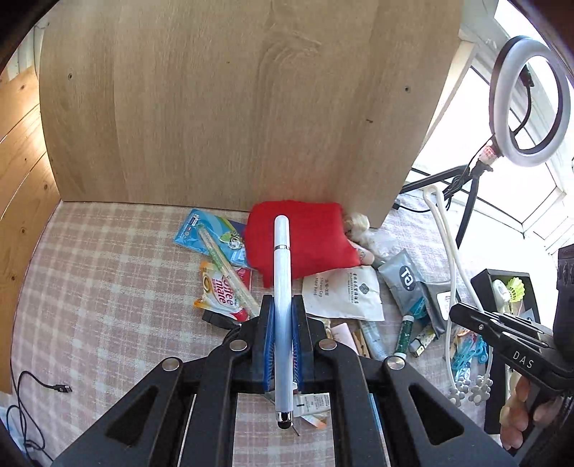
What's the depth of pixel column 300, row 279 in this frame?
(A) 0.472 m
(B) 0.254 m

B

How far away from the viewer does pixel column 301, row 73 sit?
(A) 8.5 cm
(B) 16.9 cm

B

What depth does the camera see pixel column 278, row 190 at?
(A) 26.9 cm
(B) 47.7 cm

A

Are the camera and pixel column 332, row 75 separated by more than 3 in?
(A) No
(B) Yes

B

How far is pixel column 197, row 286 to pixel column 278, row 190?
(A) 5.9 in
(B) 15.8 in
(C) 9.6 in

A

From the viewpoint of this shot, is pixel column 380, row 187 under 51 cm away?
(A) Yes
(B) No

A

